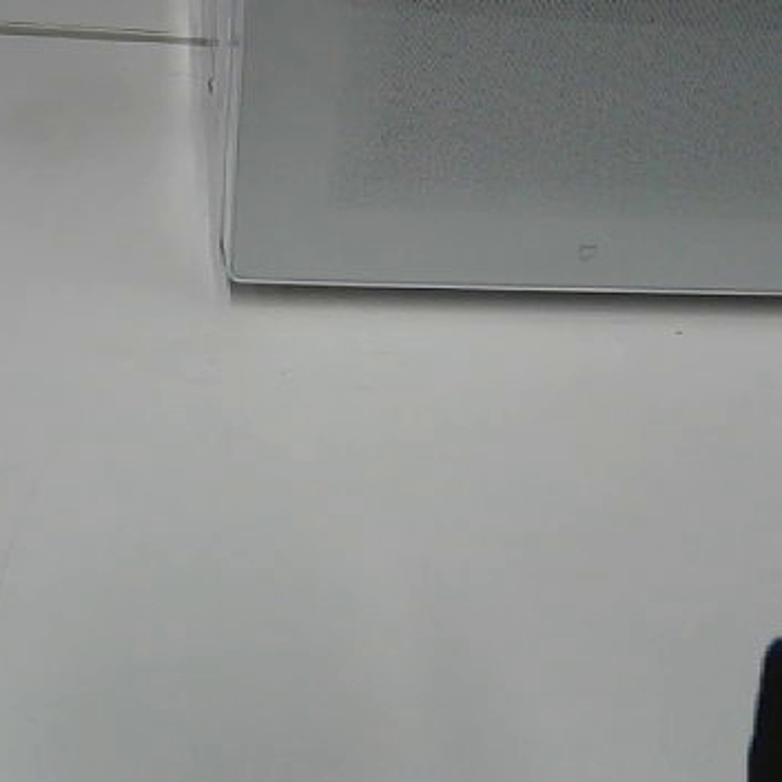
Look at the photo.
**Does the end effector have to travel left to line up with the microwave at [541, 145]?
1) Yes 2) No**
2

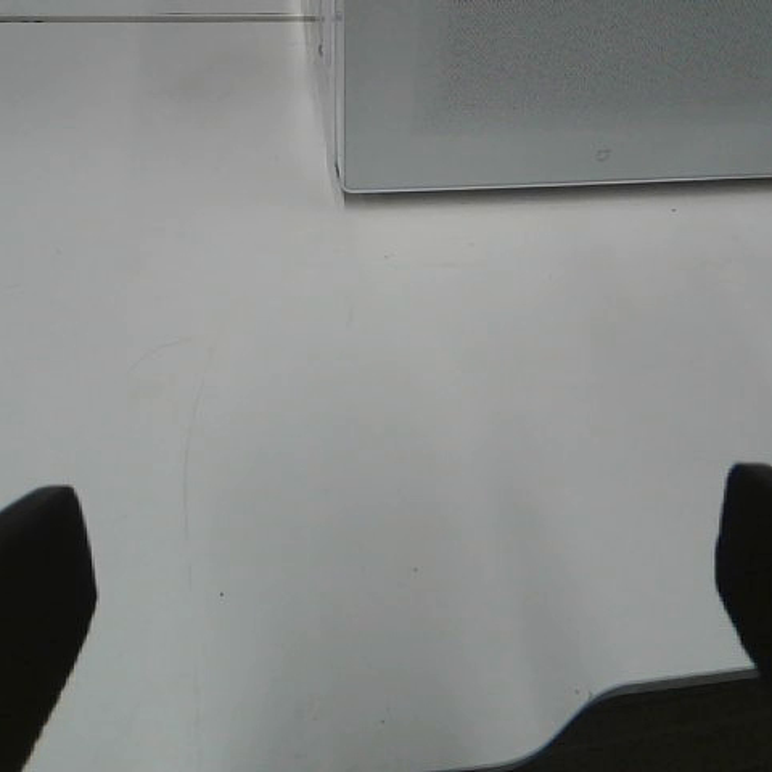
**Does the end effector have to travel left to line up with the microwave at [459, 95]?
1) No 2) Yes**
1

